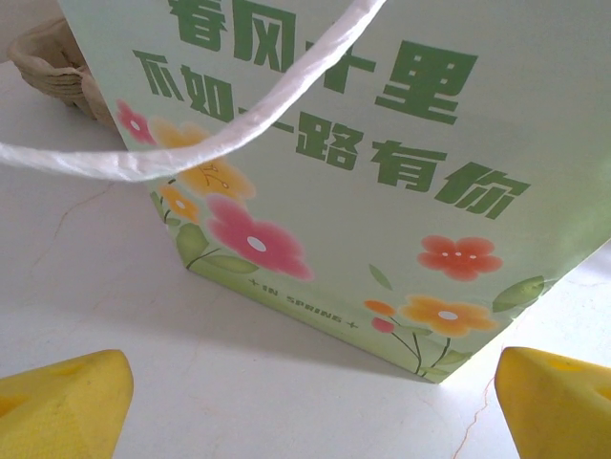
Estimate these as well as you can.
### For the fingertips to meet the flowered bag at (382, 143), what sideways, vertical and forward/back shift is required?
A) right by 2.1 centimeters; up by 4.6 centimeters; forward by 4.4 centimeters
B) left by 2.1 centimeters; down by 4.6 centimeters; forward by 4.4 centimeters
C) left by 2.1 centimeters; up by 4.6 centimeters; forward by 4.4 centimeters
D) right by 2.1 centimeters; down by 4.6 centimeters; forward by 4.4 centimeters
A) right by 2.1 centimeters; up by 4.6 centimeters; forward by 4.4 centimeters

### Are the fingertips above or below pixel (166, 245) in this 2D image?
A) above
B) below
B) below

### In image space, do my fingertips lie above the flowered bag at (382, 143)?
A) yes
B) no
B) no

